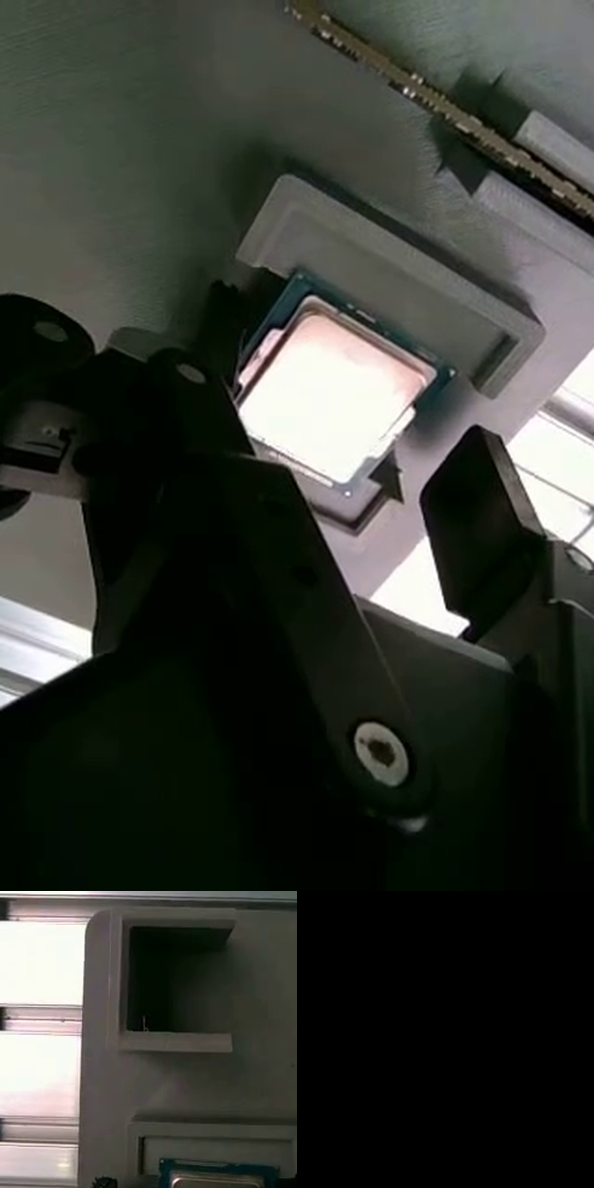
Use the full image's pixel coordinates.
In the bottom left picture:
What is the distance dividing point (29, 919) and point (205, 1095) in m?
0.091

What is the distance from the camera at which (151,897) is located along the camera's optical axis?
171 millimetres

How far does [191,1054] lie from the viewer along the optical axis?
6.47 inches

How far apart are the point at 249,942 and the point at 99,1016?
0.189ft

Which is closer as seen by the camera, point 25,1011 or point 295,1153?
point 295,1153

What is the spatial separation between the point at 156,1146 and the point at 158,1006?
47mm

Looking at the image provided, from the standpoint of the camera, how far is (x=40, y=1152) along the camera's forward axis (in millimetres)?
176

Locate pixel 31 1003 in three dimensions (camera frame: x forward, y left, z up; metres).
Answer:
(0.174, 0.042, 0.013)

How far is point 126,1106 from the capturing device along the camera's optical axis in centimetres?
16.6

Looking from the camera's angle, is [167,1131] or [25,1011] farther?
[25,1011]

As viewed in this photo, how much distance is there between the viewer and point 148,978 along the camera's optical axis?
0.165 meters

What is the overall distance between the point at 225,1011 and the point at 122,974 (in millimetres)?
52

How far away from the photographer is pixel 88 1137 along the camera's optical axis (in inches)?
6.59

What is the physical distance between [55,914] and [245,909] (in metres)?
0.070

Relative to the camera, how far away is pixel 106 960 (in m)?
0.166

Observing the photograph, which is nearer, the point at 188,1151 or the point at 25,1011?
the point at 188,1151

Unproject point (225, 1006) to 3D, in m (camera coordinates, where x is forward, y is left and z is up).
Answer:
(0.164, -0.026, 0.011)

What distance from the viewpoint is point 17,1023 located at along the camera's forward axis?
0.178 meters

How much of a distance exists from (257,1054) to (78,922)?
7.9 cm

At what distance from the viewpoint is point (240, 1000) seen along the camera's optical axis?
0.535 ft

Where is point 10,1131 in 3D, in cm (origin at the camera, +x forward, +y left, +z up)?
(18.0, 5.0, -3.4)
